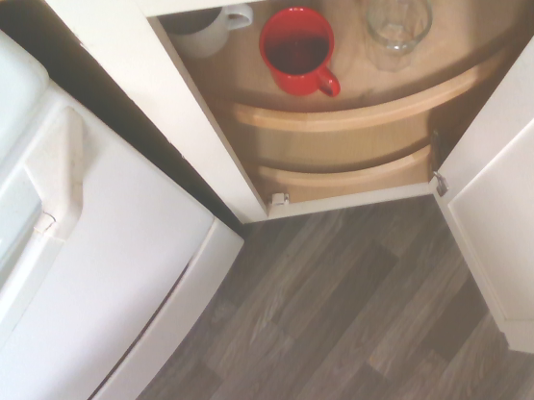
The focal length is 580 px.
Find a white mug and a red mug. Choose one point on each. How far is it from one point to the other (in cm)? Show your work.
White mug: pixel (202, 43), depth: about 73.4 cm
Red mug: pixel (295, 43), depth: about 77.1 cm
Offset in the image plane: about 11.6 cm
Depth offset = 77.1 - 73.4 = 3.7 cm
Total distance = sqrt(offset in the image plane^2 + depth offset^2) = sqrt(11.6^2 + 3.7^2) = 12.2 cm
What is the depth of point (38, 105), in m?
0.459
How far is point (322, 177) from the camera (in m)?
1.031
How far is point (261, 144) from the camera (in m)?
1.070
